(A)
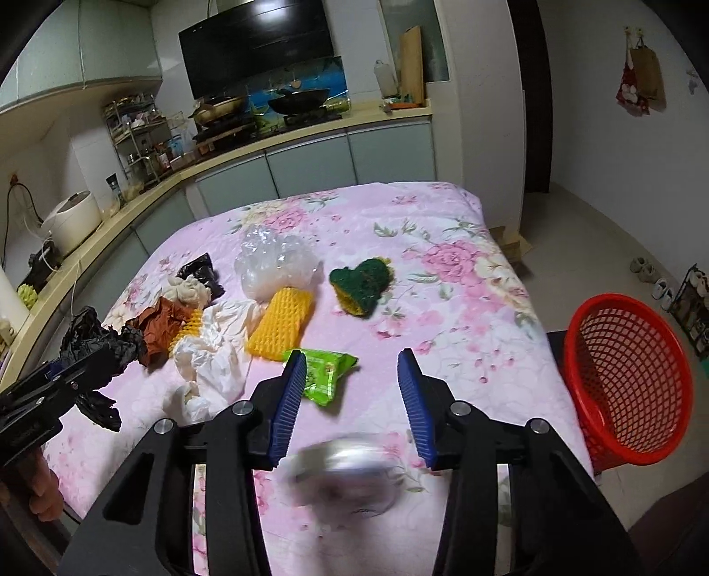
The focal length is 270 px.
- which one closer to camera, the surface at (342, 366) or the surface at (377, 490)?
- The surface at (377, 490).
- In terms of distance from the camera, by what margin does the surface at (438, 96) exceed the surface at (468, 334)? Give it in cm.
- 63 centimetres.
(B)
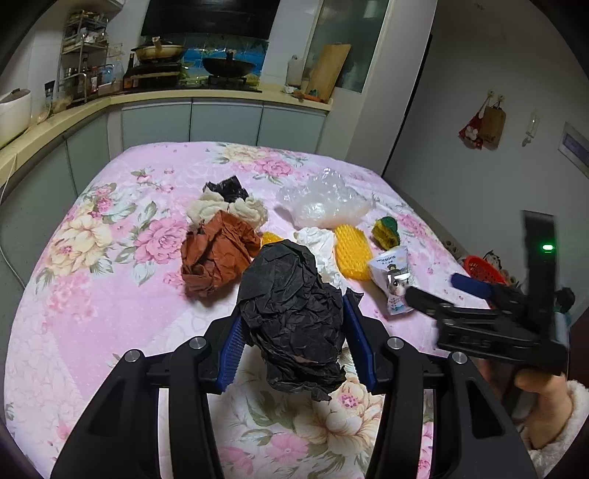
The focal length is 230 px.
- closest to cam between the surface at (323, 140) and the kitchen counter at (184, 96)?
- The kitchen counter at (184, 96).
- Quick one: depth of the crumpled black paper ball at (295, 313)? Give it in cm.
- 9 centimetres.
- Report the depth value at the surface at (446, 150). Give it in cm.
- 170 centimetres.
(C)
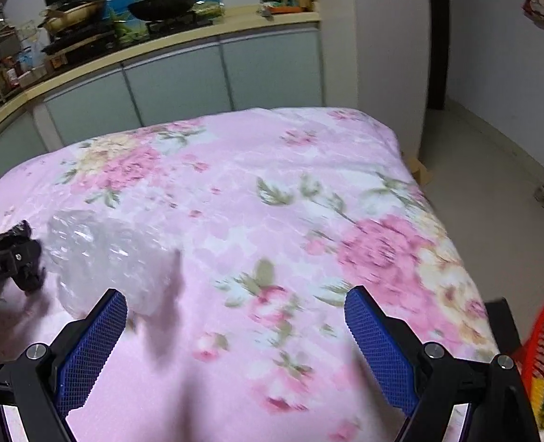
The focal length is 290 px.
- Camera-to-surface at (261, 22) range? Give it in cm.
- 85 centimetres.
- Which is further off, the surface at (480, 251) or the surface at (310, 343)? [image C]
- The surface at (480, 251).
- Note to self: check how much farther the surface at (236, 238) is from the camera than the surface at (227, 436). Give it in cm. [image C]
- 10 centimetres.
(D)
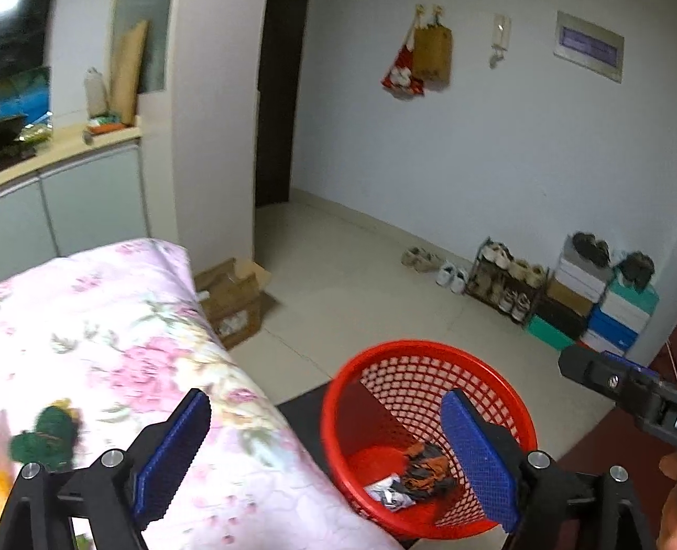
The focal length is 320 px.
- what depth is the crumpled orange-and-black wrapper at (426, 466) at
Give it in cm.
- 32 centimetres.
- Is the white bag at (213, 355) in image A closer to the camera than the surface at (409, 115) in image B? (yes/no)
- Yes.
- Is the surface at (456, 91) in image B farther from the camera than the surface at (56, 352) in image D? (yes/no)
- Yes.
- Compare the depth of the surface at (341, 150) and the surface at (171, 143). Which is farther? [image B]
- The surface at (341, 150).
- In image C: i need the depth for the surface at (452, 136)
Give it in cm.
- 161 centimetres.
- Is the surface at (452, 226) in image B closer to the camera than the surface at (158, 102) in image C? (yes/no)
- No.
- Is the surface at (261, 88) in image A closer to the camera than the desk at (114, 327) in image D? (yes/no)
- No.
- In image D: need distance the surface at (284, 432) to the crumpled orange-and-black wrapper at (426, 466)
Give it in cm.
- 21 centimetres.
